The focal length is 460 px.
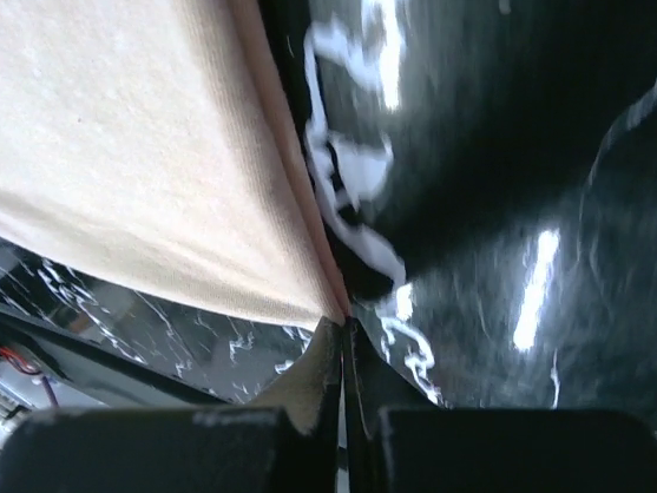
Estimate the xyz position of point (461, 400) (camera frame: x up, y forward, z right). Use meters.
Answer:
(-0.057, 0.167, 0.050)

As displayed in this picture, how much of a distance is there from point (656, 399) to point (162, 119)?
153 mm

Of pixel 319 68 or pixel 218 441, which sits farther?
pixel 319 68

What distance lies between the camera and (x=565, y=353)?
0.124 metres

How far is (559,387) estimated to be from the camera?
13.6cm

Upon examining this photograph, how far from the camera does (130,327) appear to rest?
0.923ft

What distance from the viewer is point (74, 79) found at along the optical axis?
12.8cm

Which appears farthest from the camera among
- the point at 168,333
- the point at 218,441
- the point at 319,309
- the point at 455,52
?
the point at 168,333

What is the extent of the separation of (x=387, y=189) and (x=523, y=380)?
0.079 m

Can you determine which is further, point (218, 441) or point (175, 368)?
point (175, 368)

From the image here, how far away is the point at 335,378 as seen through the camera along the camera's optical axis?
0.307 ft

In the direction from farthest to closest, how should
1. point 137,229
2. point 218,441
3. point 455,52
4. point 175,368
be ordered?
point 175,368 → point 137,229 → point 455,52 → point 218,441

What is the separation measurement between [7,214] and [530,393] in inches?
9.40

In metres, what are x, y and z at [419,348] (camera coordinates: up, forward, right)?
(-0.035, 0.155, 0.031)

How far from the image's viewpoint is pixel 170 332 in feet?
0.842

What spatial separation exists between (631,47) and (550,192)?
0.030m

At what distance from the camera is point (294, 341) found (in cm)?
19.4

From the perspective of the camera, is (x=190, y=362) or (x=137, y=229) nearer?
(x=137, y=229)

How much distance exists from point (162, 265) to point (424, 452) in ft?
0.567

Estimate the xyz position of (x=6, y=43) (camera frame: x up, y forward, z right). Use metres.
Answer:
(0.055, 0.130, -0.087)

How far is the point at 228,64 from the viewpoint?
0.100 m

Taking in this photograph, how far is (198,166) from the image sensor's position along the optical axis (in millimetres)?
129

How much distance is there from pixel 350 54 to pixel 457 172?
0.108ft
